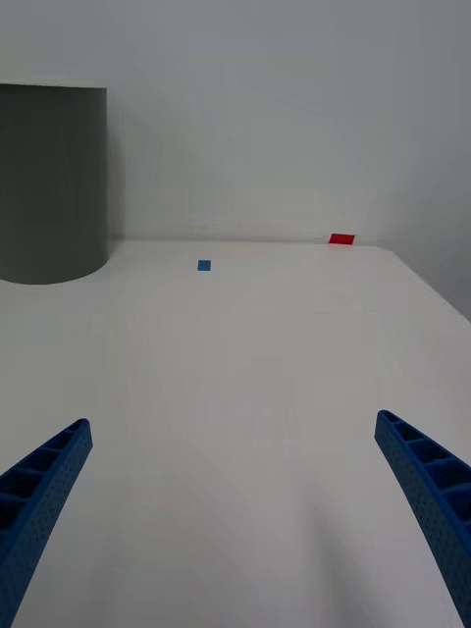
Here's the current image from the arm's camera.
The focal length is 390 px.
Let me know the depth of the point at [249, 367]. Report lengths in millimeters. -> 379 millimeters
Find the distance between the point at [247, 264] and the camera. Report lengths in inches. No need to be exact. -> 23 inches
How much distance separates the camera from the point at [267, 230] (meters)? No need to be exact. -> 0.68 meters
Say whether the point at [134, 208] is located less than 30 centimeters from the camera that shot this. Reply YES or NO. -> NO
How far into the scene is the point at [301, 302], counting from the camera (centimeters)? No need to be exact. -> 50 centimeters
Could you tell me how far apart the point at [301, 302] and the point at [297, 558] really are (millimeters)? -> 323 millimeters
